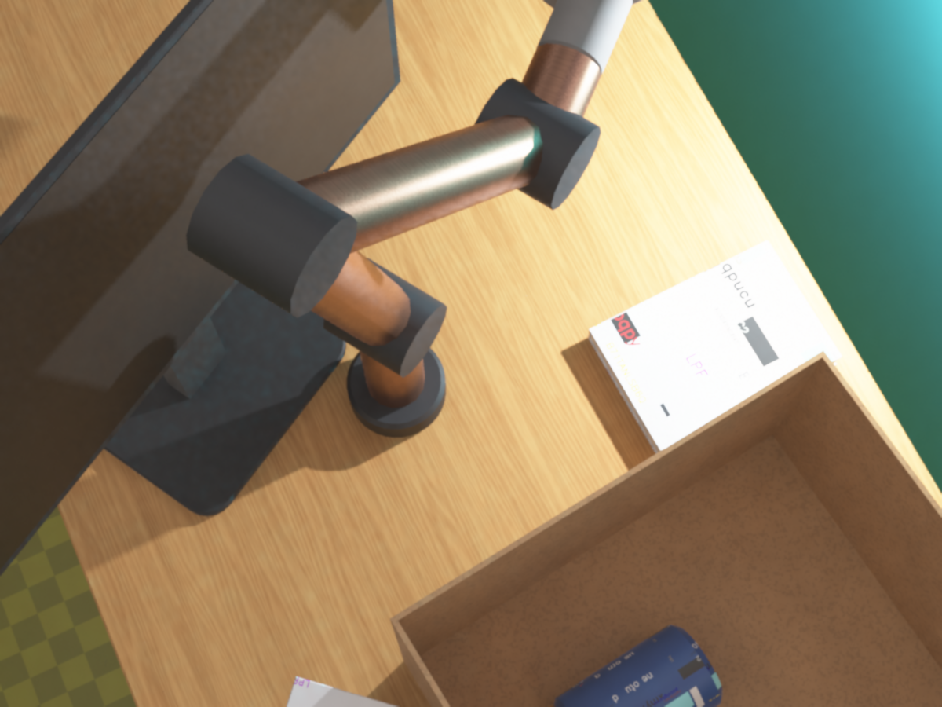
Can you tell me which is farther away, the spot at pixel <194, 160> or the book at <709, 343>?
The book at <709, 343>.

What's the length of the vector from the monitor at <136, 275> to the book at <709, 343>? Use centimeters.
55 cm.

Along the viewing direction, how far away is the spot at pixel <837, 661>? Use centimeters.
134 cm.

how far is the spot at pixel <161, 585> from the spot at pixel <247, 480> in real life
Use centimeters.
12 cm.

